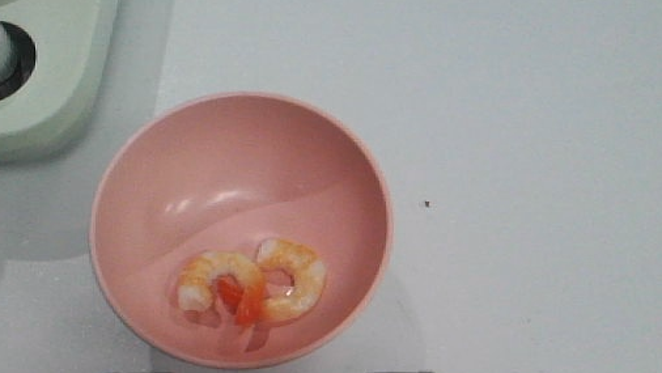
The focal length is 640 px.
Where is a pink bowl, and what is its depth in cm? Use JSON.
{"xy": [230, 172], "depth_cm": 33.8}
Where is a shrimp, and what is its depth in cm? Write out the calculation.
Pixel: (278, 254)
Endpoints: (289, 242), (296, 317)
Size in pixels = √((296 - 289)² + (317 - 242)²) = 75 px
Actual size ≈ 3.9 cm
Distance from the camera = focal length × actual size / size in pixels = 640 × 3.9 / 75 = 33.3 cm
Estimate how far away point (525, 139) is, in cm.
36.6
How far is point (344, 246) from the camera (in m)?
0.314
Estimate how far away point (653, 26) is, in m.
0.392
